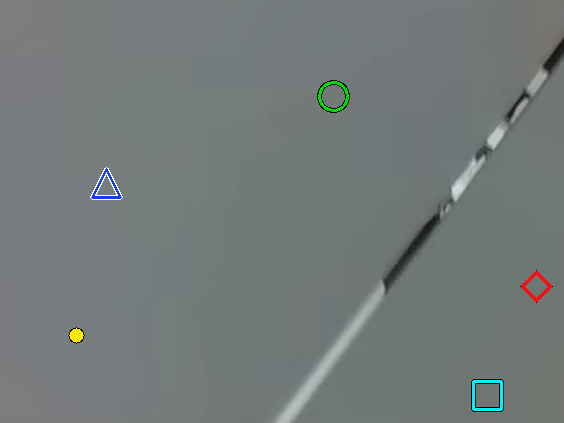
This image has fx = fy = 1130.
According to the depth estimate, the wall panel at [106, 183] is 0.49 meters from the camera.
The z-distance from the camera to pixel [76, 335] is 0.48 meters.
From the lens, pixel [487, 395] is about 0.47 meters away.
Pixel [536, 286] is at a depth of 0.47 meters.
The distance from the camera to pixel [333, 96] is 0.50 meters.
